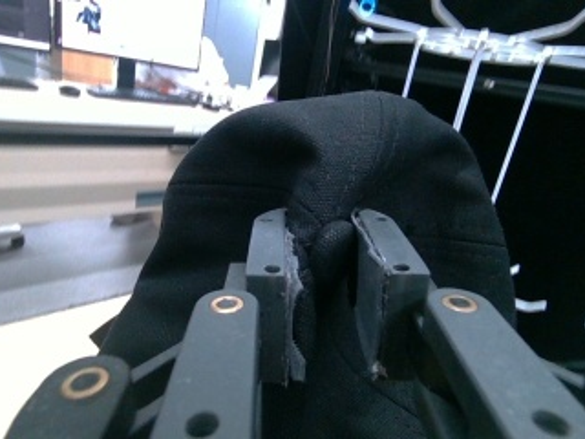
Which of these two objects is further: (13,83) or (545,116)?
(13,83)

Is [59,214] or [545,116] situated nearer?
[545,116]

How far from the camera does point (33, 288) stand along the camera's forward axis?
5.121 ft

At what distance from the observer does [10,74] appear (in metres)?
1.56

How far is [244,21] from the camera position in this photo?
3.32 meters

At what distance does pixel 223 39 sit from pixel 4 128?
8.173ft

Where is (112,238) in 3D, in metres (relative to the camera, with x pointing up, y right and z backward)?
(-0.101, -0.950, -2.058)

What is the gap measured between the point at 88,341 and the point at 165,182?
4.200 feet

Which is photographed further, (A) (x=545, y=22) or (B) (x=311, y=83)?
(B) (x=311, y=83)

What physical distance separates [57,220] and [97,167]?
0.806ft

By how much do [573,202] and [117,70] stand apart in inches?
73.75

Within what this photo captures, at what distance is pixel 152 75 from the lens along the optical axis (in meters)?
2.00

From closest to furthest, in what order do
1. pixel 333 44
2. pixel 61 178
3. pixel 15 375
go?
1. pixel 15 375
2. pixel 61 178
3. pixel 333 44

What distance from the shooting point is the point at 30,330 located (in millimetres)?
479

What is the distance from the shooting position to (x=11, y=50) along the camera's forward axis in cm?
151.8

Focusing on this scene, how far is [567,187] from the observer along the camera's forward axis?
46.29 inches

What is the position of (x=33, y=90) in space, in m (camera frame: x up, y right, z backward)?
(0.484, -0.971, -1.448)

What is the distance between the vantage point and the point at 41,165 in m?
1.34

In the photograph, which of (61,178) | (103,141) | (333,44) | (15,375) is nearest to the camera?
(15,375)

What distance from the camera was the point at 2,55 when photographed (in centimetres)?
152.0

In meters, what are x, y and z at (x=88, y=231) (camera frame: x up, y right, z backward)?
(-0.063, -1.087, -2.074)

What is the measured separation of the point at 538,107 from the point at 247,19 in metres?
2.75

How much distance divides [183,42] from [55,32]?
566mm
